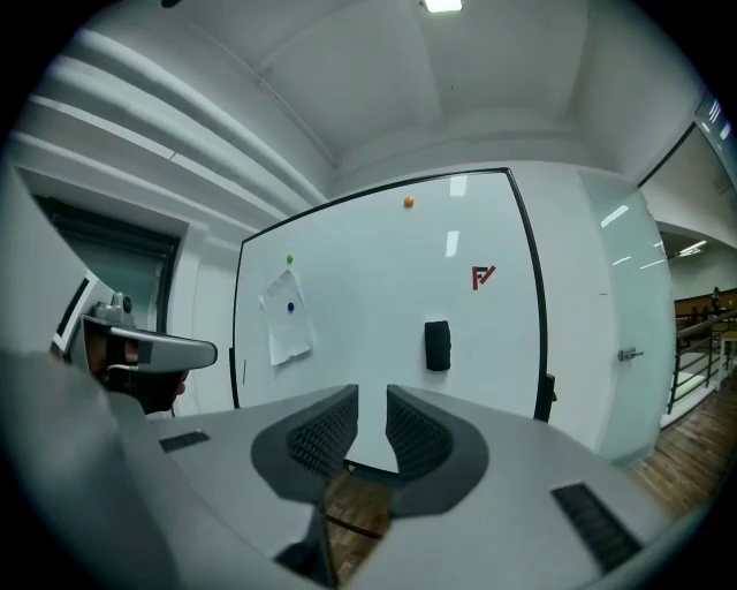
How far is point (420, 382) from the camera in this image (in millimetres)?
398

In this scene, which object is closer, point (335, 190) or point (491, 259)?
point (491, 259)

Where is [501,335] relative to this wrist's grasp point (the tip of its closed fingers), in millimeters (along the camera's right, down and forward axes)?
(307, 34, 235)

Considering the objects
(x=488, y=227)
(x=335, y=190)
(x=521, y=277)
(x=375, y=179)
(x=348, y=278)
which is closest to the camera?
(x=521, y=277)

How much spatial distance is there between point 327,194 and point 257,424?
210.7 cm

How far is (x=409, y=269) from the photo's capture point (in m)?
0.447

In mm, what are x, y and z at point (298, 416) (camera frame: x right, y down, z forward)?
(-31, 50, 62)

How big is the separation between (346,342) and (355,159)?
2.146m

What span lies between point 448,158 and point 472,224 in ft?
4.911

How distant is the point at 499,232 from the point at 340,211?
49.1 cm

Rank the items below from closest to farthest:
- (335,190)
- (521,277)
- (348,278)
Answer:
(521,277) < (348,278) < (335,190)

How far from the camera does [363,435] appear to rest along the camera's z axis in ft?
1.416

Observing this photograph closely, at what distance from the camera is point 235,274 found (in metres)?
0.927

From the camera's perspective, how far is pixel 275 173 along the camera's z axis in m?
0.708

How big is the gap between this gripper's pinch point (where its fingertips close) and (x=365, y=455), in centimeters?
52.4

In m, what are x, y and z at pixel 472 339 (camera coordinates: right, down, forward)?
(0.236, 0.096, 0.367)

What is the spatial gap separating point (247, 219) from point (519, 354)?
1.526 meters

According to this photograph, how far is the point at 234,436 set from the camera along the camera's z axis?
3.9 centimetres

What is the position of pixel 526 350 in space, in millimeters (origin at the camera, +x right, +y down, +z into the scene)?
(358, 121, 312)

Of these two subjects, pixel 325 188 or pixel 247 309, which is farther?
pixel 325 188

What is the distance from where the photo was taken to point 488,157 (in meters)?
1.127

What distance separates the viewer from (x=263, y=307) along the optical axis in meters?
0.659

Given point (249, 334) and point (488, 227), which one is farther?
point (249, 334)

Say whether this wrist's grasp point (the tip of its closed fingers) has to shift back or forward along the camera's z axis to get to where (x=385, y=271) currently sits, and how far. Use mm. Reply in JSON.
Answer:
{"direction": "forward", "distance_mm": 365}

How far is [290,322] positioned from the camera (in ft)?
1.913

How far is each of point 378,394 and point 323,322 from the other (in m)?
0.269

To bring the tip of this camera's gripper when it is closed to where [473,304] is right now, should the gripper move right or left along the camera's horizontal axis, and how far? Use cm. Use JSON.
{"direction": "right", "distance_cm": 24.9}
